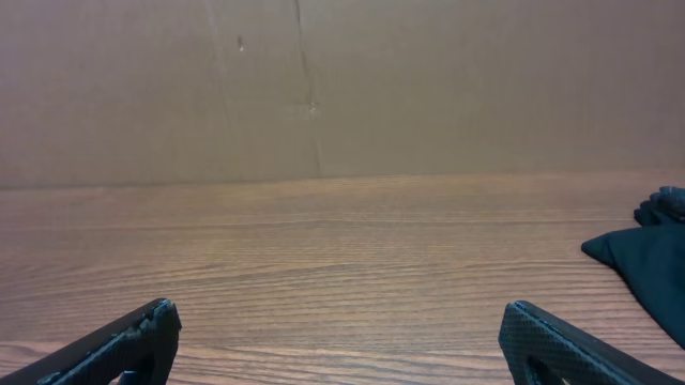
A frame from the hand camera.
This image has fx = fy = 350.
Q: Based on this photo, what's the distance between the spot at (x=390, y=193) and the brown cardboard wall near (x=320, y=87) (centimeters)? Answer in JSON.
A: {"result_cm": 20.8}
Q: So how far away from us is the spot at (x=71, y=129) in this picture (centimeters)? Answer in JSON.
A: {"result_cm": 65.3}
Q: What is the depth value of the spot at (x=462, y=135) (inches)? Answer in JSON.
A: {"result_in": 22.9}
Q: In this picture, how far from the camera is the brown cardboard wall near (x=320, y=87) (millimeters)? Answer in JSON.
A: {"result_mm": 571}
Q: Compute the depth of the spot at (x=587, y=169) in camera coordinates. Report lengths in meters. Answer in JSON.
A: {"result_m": 0.583}
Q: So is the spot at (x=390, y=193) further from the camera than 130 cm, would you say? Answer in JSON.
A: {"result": false}
